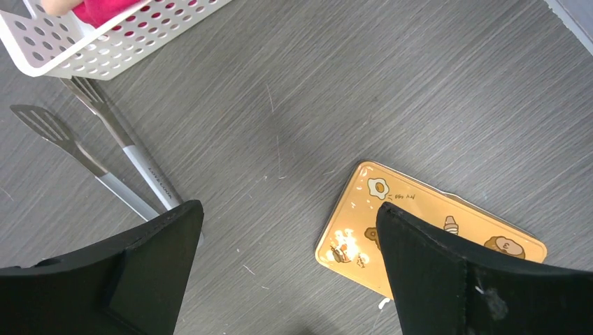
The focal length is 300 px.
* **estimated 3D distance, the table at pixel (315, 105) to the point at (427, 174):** 12.8 cm
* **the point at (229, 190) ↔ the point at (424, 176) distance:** 19.8 cm
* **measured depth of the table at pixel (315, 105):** 30.0 cm
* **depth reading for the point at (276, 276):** 32.9 cm
